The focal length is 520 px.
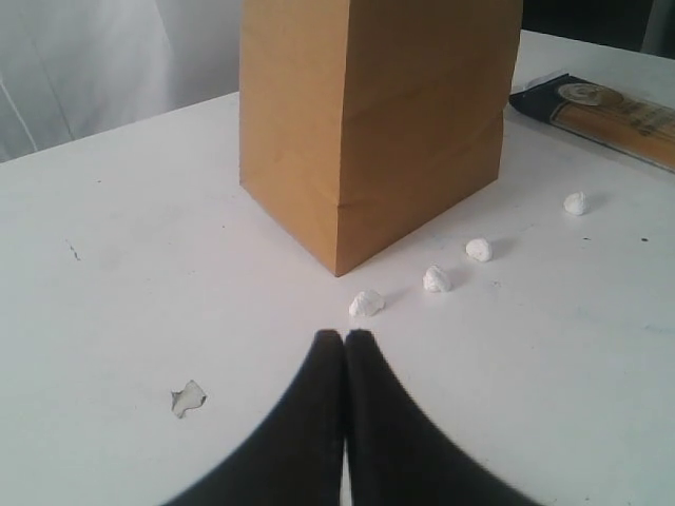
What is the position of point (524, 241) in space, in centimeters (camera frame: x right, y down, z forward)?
(15.1, 1.0, 41.9)

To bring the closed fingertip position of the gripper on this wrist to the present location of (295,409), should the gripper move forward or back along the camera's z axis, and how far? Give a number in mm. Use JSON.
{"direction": "back", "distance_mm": 37}

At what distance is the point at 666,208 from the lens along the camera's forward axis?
17.38 inches

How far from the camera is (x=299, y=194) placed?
0.40m

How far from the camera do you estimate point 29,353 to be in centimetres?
36.0

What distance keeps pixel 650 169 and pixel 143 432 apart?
1.589 feet

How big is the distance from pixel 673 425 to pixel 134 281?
37.3 centimetres

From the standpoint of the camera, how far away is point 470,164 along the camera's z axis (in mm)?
456

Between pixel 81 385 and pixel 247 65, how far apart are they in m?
0.25

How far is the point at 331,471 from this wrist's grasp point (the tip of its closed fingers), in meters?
0.05

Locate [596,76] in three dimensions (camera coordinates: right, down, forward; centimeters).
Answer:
(34.6, -20.3, 69.7)

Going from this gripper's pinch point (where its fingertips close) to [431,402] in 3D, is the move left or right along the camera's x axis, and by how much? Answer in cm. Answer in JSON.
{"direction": "right", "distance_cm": 5.4}

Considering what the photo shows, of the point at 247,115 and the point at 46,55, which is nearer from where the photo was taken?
the point at 247,115

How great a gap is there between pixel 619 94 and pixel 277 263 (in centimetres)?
42.3

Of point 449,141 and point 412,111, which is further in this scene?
point 449,141

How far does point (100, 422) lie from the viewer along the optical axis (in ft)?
1.01

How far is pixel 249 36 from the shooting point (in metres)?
0.38

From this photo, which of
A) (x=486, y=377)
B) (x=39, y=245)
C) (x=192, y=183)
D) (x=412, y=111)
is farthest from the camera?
(x=192, y=183)

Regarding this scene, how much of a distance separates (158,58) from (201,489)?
0.80 metres

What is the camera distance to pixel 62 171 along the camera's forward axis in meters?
0.60

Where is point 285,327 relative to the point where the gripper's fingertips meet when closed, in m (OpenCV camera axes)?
(-0.037, 0.036, 0.241)

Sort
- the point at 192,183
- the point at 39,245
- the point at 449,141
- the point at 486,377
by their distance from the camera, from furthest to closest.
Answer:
the point at 192,183, the point at 39,245, the point at 449,141, the point at 486,377

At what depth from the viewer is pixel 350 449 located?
0.294 ft

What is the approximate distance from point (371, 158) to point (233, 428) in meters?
0.19

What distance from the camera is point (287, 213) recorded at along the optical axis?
16.90 inches

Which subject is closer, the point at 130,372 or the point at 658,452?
the point at 658,452

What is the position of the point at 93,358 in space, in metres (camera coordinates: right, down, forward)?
(-0.163, 0.087, 0.351)
